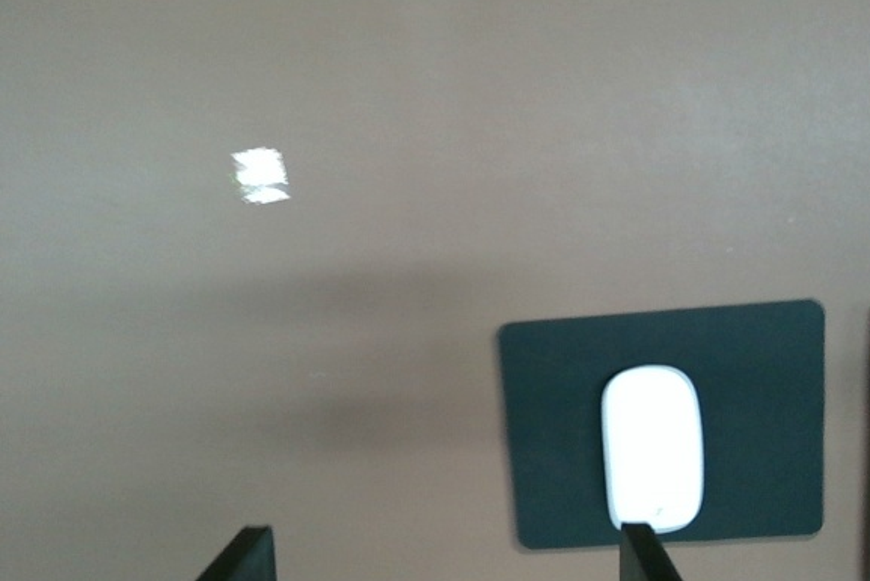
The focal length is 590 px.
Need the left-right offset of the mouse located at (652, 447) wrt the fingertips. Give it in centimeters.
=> Right 11.5 cm.
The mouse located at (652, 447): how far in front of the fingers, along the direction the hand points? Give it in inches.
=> 8.1 in.
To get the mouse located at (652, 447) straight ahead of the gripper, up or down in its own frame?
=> Down.
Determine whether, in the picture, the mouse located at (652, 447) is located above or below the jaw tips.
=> Above.
